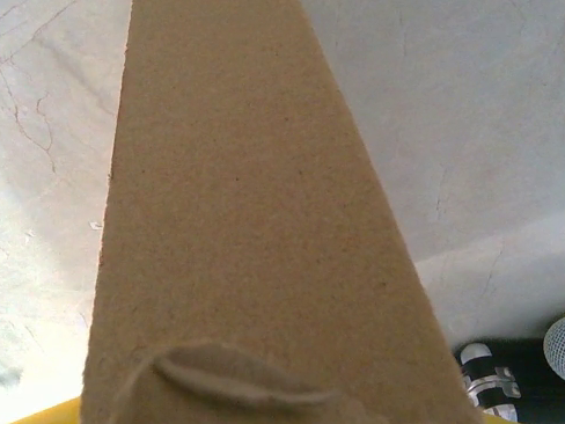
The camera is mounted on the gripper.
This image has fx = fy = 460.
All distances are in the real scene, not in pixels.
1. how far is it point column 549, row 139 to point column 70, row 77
20.1cm.
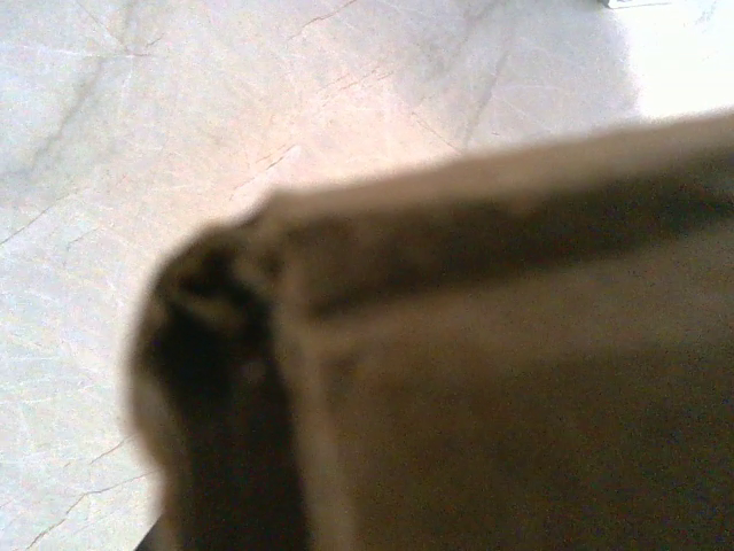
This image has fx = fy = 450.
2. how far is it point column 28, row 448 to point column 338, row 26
22.8cm.
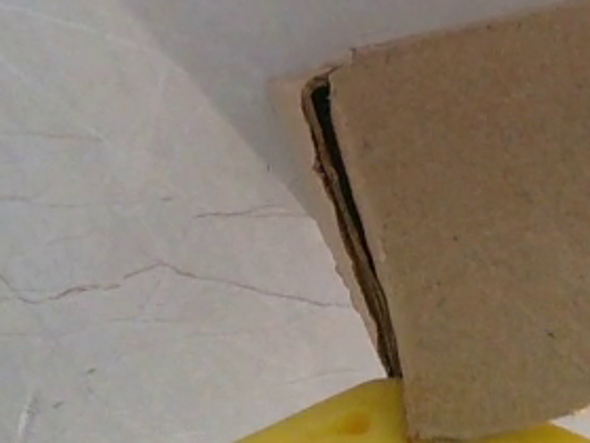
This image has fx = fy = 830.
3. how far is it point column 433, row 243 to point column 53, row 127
16.3cm.
